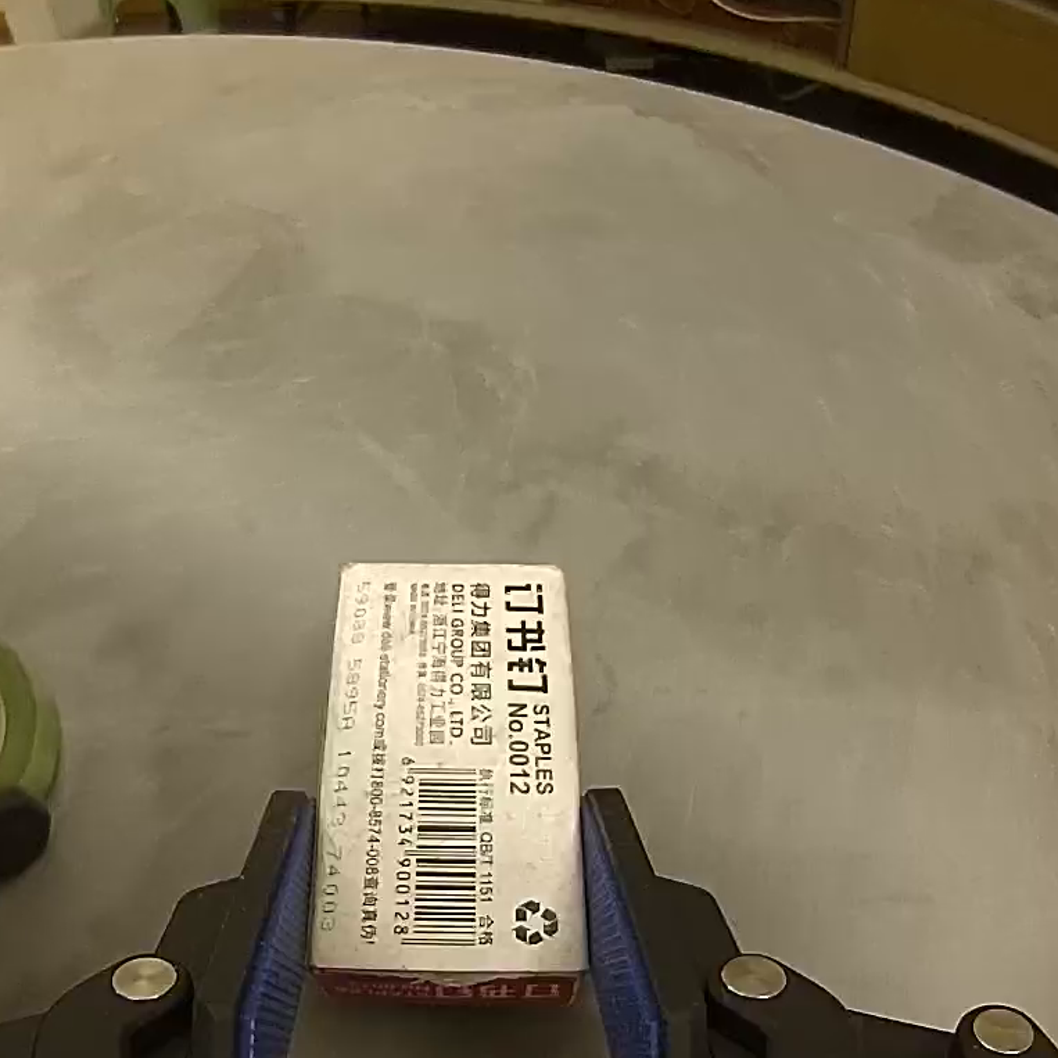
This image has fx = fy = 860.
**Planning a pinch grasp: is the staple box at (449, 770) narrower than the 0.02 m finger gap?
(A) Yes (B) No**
B

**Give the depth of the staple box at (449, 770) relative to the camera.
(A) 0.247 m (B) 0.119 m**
B

